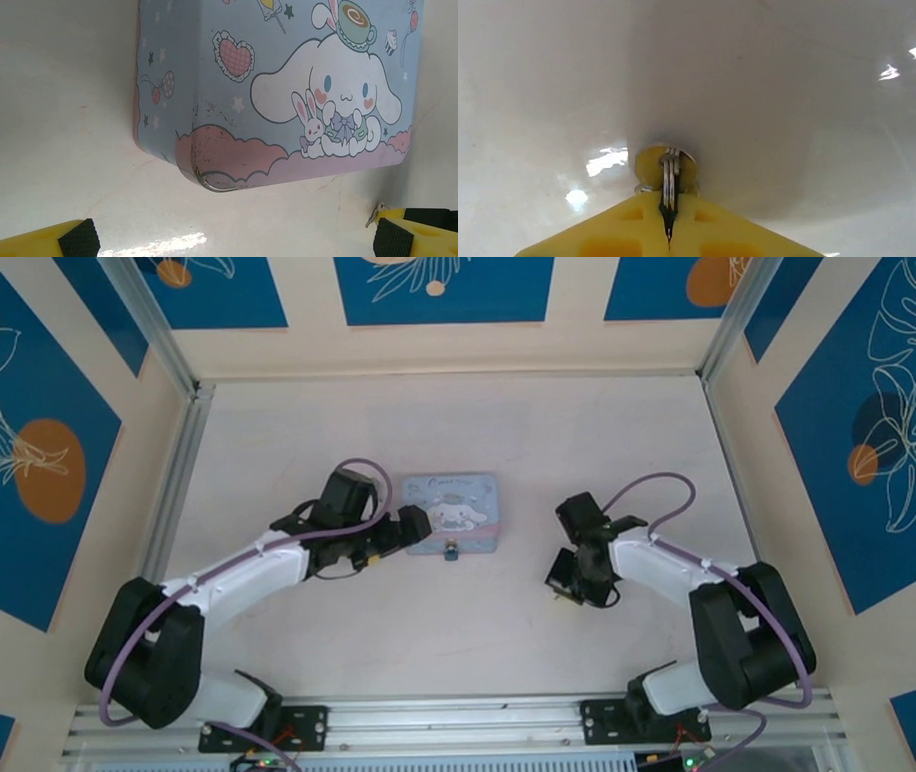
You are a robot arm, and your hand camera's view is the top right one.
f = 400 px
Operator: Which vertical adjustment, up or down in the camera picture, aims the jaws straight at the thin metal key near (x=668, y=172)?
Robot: Up
